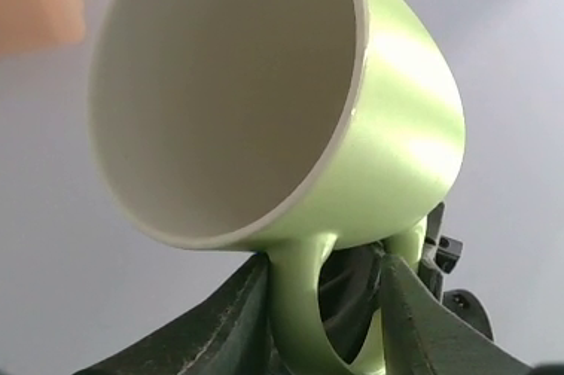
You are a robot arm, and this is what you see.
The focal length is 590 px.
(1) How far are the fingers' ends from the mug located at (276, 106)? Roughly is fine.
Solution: approx 61 mm
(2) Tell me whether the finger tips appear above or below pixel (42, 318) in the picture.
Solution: above
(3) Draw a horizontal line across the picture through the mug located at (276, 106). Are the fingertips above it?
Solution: no
